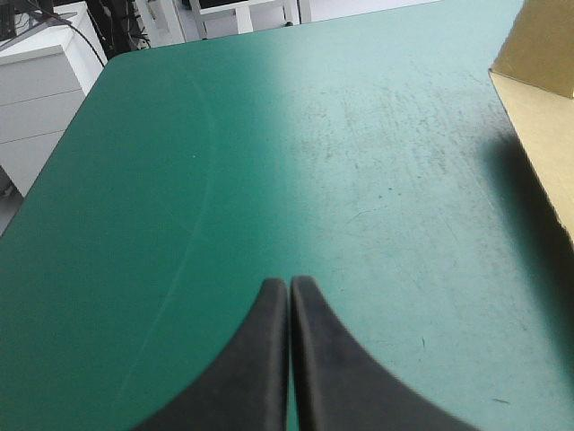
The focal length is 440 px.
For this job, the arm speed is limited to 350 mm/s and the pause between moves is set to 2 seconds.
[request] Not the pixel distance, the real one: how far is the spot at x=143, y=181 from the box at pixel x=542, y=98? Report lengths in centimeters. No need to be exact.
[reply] about 38 centimeters
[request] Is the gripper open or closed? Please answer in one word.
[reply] Closed
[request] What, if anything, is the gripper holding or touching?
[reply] The gripper does not appear to be holding or touching any object.
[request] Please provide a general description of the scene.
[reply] The scene shows a largely bare green work surface viewed from above. A tan, cardboard-like object is partly visible at the right edge. White furniture and dark cables can be seen in the background beyond the surface.
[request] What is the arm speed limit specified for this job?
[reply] 350 mm/s
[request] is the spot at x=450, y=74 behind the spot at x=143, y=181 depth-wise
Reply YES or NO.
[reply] YES
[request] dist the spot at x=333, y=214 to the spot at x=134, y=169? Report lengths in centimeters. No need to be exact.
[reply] about 23 centimeters
